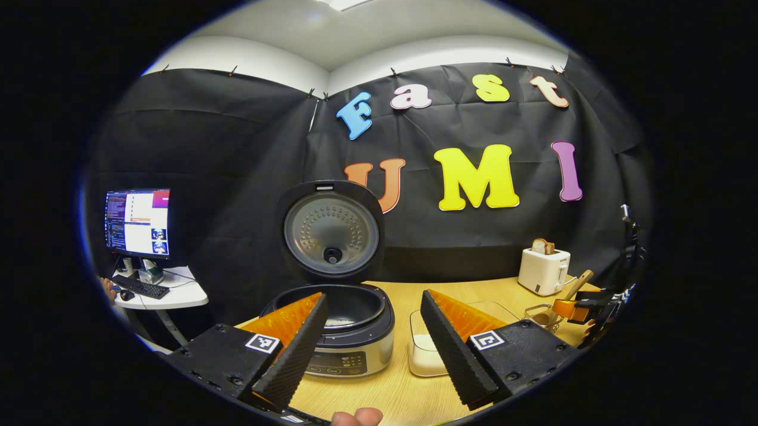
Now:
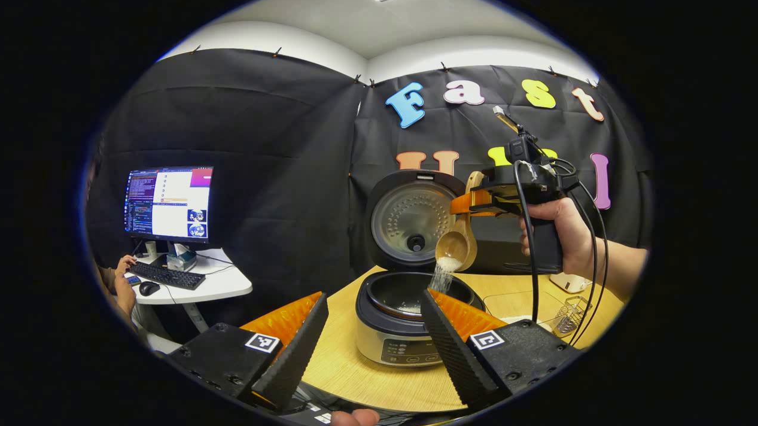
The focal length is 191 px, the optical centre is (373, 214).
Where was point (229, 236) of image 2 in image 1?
[192, 254]
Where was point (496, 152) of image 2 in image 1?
[443, 155]
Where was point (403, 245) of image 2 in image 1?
[321, 257]
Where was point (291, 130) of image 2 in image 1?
[243, 149]
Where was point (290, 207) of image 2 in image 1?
[245, 225]
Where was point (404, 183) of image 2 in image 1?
[307, 196]
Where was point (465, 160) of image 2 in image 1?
[411, 166]
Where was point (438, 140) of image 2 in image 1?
[385, 149]
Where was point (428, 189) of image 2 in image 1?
[332, 200]
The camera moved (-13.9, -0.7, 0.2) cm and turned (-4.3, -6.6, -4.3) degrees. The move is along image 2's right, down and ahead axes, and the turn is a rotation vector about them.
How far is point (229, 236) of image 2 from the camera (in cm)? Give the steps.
Match in image 1: (192, 254)
Lens distortion: too large to triangulate
Depth by eye ≈ 70.3 cm
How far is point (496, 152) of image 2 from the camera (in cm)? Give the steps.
Match in image 1: (443, 155)
Lens distortion: too large to triangulate
Depth by eye ≈ 67.7 cm
